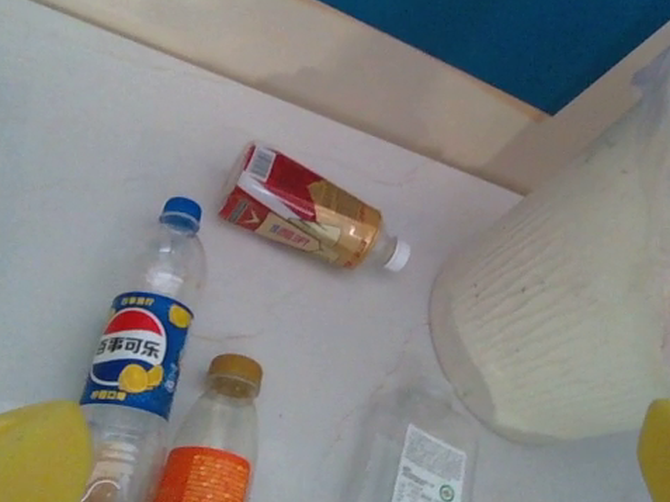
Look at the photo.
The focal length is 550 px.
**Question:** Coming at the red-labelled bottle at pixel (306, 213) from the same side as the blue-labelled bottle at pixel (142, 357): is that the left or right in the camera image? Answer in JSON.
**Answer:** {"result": "left"}

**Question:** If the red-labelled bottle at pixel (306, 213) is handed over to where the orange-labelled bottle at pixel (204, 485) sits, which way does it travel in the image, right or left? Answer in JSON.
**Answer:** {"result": "left"}

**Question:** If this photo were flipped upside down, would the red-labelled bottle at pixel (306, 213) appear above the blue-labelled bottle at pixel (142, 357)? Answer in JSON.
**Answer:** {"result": "no"}

